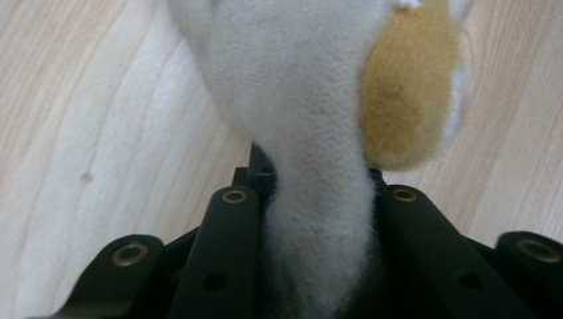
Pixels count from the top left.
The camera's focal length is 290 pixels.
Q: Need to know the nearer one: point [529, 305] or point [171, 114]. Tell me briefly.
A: Between point [171, 114] and point [529, 305], the nearer to the camera turns out to be point [529, 305].
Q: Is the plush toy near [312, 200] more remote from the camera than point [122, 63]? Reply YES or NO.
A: NO.
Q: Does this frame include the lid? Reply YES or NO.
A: NO.
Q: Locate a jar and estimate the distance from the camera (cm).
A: I don't see the jar anywhere in the frame.
